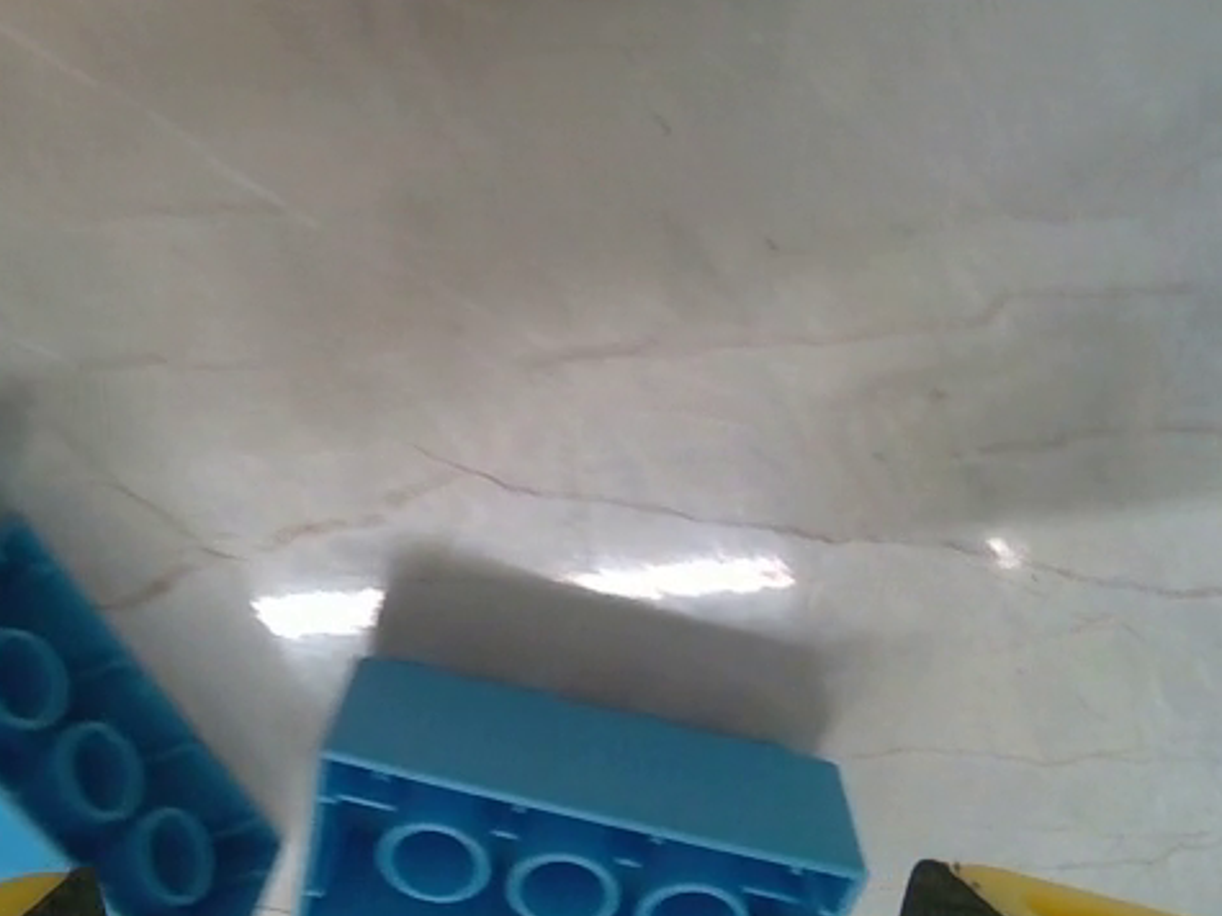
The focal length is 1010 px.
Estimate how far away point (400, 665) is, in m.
0.133
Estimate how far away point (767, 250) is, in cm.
10.5
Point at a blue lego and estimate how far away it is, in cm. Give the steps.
Pixel: (528, 834)
Endpoints: (320, 787), (847, 909)
Size in the image = √((847 - 320)² + (909 - 787)²) = 541 px
True size ≈ 6.2 cm
Distance from the camera = focal length × true size / size in the image = 1010 × 6.2 / 541 = 11.6 cm
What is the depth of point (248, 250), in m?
0.112
